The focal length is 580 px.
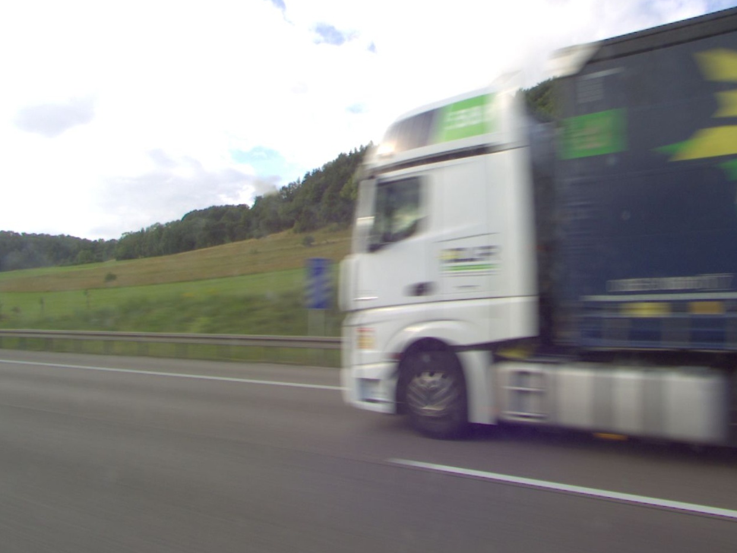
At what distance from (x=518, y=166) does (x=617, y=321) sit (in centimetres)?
234

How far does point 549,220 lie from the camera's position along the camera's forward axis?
19.2 feet

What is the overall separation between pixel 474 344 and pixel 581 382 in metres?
1.47

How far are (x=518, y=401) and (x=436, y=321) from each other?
1.26 metres

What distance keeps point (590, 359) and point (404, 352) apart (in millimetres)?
2109

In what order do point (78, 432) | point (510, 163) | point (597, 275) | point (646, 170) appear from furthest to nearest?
point (78, 432) > point (597, 275) > point (510, 163) > point (646, 170)

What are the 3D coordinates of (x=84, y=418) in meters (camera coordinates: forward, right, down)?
(8.27, -3.91, 1.89)

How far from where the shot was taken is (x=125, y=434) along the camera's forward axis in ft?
23.6

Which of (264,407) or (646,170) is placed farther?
(264,407)

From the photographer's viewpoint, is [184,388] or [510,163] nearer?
[510,163]

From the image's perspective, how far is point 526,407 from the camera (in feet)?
19.4

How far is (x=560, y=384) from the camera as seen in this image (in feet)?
19.0

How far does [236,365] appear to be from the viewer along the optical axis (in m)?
15.8

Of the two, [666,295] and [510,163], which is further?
[510,163]

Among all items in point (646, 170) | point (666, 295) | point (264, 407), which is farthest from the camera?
point (264, 407)

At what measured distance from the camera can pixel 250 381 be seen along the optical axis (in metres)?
12.3

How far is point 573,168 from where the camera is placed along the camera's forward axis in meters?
5.74

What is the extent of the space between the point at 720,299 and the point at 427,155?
3.46 metres

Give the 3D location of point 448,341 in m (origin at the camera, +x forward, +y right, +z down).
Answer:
(6.48, 0.90, 0.70)

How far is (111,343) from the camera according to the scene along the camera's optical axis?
25.0 meters

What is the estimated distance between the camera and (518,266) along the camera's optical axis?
19.9 ft

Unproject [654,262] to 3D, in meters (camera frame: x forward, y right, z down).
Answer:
(5.25, 2.66, -0.13)

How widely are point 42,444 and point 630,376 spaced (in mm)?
6334
